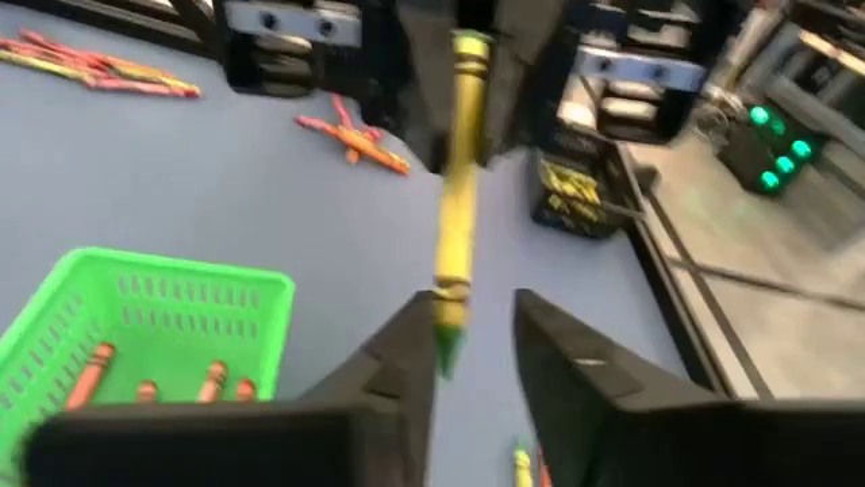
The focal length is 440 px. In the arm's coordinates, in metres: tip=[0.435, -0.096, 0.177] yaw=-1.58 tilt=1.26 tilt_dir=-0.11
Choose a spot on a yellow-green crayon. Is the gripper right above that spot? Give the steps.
Yellow-green crayon: at (457, 209)
Going straight down, the gripper lands at: (470, 320)
Offset right in the picture: about -0.008 m
Offset up in the picture: about 0.021 m
Picture right, in the arm's axes = (cos(yaw), sin(yaw)) = (cos(-1.58), sin(-1.58)) = (-0.009, -1.000)
Picture up, in the arm's axes = (-sin(yaw), cos(yaw)) = (1.000, -0.009)
Move = offset right * picture right + offset up * picture up = -0.008 * (-0.009, -1.000) + 0.021 * (1.000, -0.009) = (0.021, 0.008) m
New position = tip + move = (0.435, -0.096) + (0.021, 0.008) = (0.456, -0.088) m
Length of the move = sqrt(0.021^2 + 0.008^2) = 0.022 m
Lined up (within 0.02 m)? 0.022 >= 0.02, so no
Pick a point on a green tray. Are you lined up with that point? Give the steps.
Green tray: at (184, 313)
Going straight down, the gripper lands at: (470, 320)
Offset right in the picture: about -0.115 m
Offset up in the picture: about 0.095 m
Picture right, in the arm's axes = (cos(yaw), sin(yaw)) = (cos(-1.58), sin(-1.58)) = (-0.009, -1.000)
Picture up, in the arm's axes = (-sin(yaw), cos(yaw)) = (1.000, -0.009)
Move = offset right * picture right + offset up * picture up = -0.115 * (-0.009, -1.000) + 0.095 * (1.000, -0.009) = (0.096, 0.114) m
New position = tip + move = (0.435, -0.096) + (0.096, 0.114) = (0.531, 0.018) m
Length of the move = sqrt(0.096^2 + 0.114^2) = 0.149 m
Lined up (within 0.02 m)? 0.149 >= 0.02, so no
